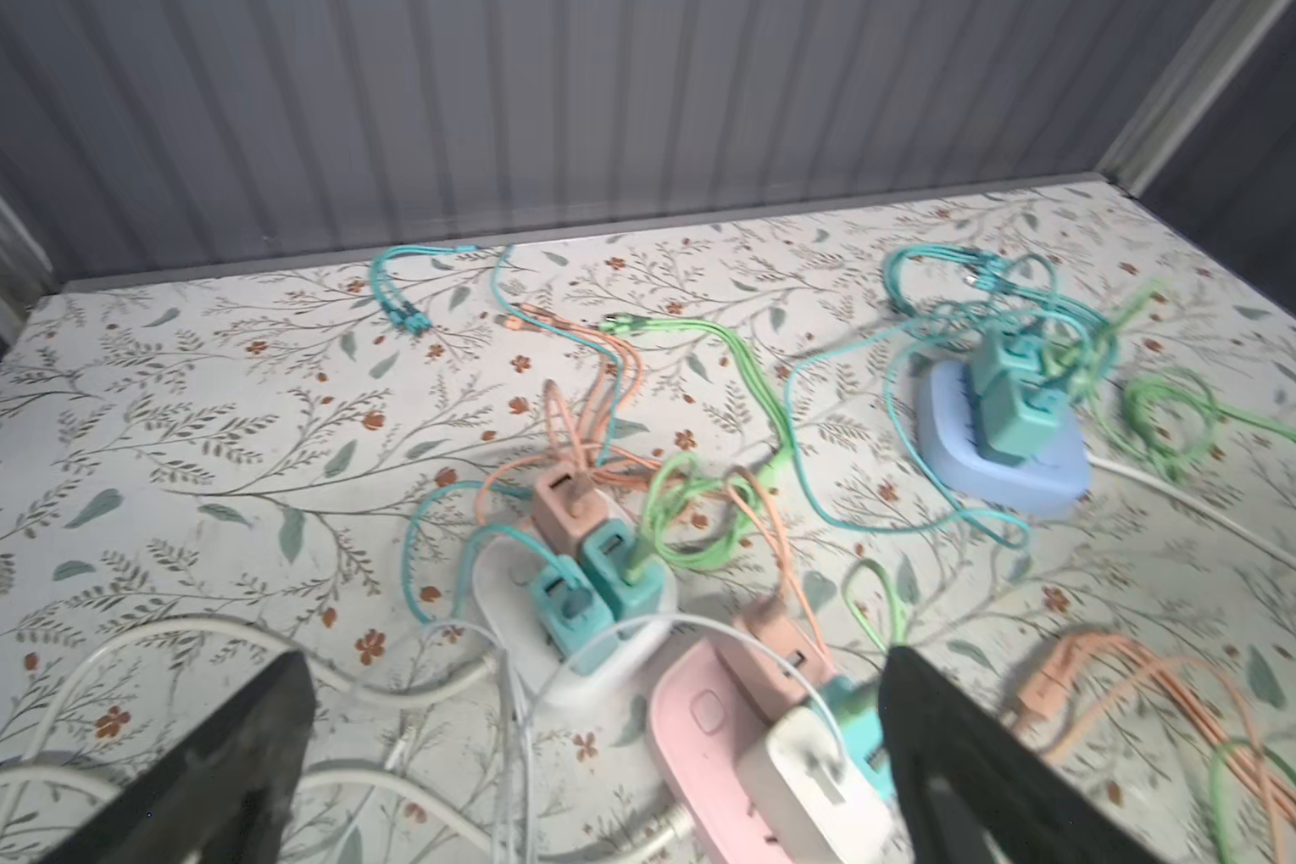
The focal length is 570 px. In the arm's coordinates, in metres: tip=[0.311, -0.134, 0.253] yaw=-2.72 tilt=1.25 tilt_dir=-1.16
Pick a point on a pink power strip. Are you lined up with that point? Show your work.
Pink power strip: at (709, 725)
Where the gripper would land if it went straight down: (577, 862)
Error right in the image ≈ 0.067 m
Error up in the image ≈ 0.050 m
Image right, in the arm's axes = (cos(yaw), sin(yaw)) = (cos(-2.72), sin(-2.72)) = (-0.912, -0.409)
Image up, in the arm's axes = (-sin(yaw), cos(yaw)) = (0.409, -0.912)
Move = error right × image right + error up × image up = 0.067 × (-0.912, -0.409) + 0.050 × (0.409, -0.912) = (-0.041, -0.073) m
Target = tip + move = (0.311, -0.134) + (-0.041, -0.073) = (0.270, -0.207) m
Length of the move = √((-0.041)² + (-0.073)²) = 0.084 m
Lined up (within 0.02 m)? 0.084 ≥ 0.02, so no
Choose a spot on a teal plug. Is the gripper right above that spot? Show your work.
Teal plug: at (607, 555)
Where the gripper would land if it went straight down: (577, 862)
Error right in the image ≈ 0.014 m
Error up in the image ≈ 0.104 m
Image right, in the arm's axes = (cos(yaw), sin(yaw)) = (cos(-2.72), sin(-2.72)) = (-0.912, -0.409)
Image up, in the arm's axes = (-sin(yaw), cos(yaw)) = (0.409, -0.912)
Move = error right × image right + error up × image up = 0.014 × (-0.912, -0.409) + 0.104 × (0.409, -0.912) = (0.030, -0.101) m
Target = tip + move = (0.311, -0.134) + (0.030, -0.101) = (0.341, -0.235) m
Length of the move = √(0.030² + (-0.101)²) = 0.105 m
Lined up (within 0.02 m)? 0.105 ≥ 0.02, so no
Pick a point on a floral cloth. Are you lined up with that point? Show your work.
Floral cloth: at (206, 446)
Where the gripper would land if it went straight down: (577, 862)
Error right in the image ≈ -0.263 m
Error up in the image ≈ 0.213 m
Image right, in the arm's axes = (cos(yaw), sin(yaw)) = (cos(-2.72), sin(-2.72)) = (-0.912, -0.409)
Image up, in the arm's axes = (-sin(yaw), cos(yaw)) = (0.409, -0.912)
Move = error right × image right + error up × image up = -0.263 × (-0.912, -0.409) + 0.213 × (0.409, -0.912) = (0.327, -0.087) m
Target = tip + move = (0.311, -0.134) + (0.327, -0.087) = (0.638, -0.221) m
Length of the move = √(0.327² + (-0.087)²) = 0.338 m
Lined up (within 0.02 m)? 0.338 ≥ 0.02, so no
